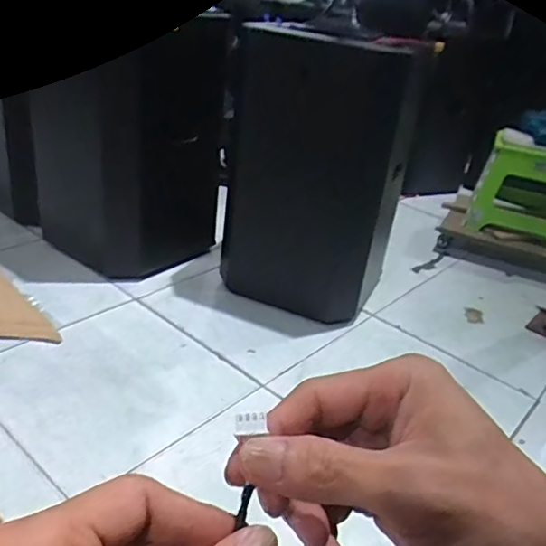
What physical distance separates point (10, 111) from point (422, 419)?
139.1 centimetres

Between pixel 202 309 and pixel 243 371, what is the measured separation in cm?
21.5

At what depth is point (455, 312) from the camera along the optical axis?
1353mm

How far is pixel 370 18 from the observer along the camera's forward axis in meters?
1.687

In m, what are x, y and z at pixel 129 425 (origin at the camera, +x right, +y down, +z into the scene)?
(-0.239, 0.254, 0.931)

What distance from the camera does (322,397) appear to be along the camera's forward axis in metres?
0.209

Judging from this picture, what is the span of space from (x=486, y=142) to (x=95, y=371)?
1.580 m

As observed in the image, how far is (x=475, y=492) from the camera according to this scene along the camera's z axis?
0.180 m

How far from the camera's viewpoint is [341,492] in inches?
7.15

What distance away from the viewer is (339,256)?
1153 mm

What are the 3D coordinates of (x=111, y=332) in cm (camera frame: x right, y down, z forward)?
(-32.6, 12.0, 112.9)

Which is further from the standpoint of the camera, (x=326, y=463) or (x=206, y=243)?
(x=206, y=243)

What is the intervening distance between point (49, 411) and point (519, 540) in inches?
34.82

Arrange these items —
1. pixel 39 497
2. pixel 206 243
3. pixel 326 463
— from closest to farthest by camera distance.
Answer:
pixel 326 463
pixel 39 497
pixel 206 243

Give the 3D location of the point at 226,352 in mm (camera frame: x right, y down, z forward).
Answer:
(-93, 159, 1119)

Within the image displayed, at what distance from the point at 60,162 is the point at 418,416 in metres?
1.237

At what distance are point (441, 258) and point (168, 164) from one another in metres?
0.860

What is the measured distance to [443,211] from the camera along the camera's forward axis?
5.866 feet

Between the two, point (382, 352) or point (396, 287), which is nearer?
point (382, 352)

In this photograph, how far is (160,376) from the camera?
3.395ft

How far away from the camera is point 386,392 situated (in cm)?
20.7

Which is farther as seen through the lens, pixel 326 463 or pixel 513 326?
pixel 513 326

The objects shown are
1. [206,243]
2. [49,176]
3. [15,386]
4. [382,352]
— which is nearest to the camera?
[15,386]
